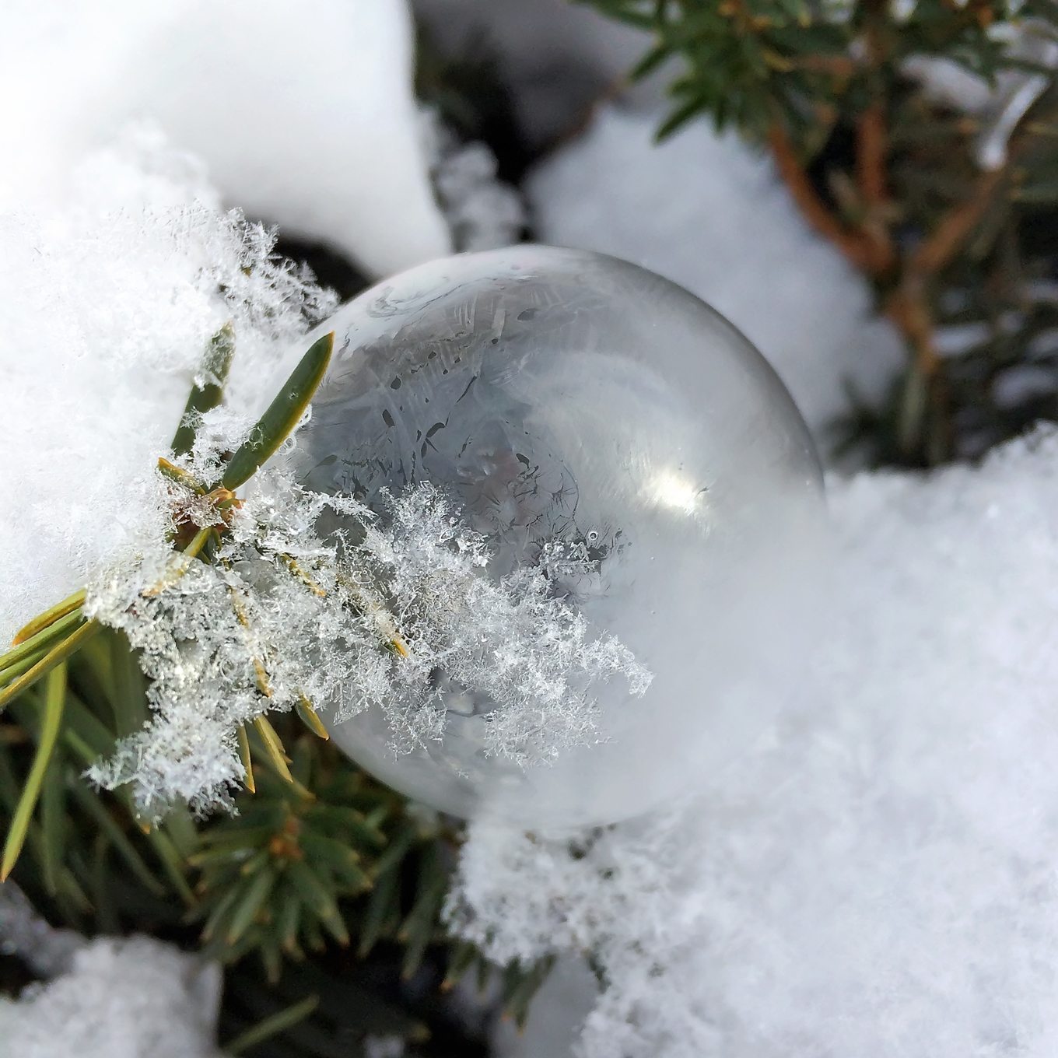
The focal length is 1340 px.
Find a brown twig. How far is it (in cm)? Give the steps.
Position in the image: (816, 203)
Edges: (768, 132), (867, 271)
Size in the image = √((867 − 768)² + (271 − 132)²) = 171 px
True size ≈ 2.7 cm
Distance = focal length × true size ÷ size in the image = 1340 × 2.7 ÷ 171 = 21.2 cm
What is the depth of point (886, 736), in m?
0.171
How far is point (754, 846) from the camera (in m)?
0.169
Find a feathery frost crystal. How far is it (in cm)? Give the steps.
Position in the image: (340, 635)
Edges: (90, 614), (619, 643)
Size in the image = √((619 − 90)² + (643 − 614)²) = 530 px
True size ≈ 5.2 cm
Distance = focal length × true size ÷ size in the image = 1340 × 5.2 ÷ 530 = 13.1 cm
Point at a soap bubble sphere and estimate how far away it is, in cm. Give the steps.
Position in the image: (596, 474)
Edges: (478, 254), (702, 779)
Size in the image = √((702 − 478)² + (779 − 254)²) = 571 px
True size ≈ 5.8 cm
Distance = focal length × true size ÷ size in the image = 1340 × 5.8 ÷ 571 = 13.6 cm
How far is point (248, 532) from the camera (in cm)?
13.1
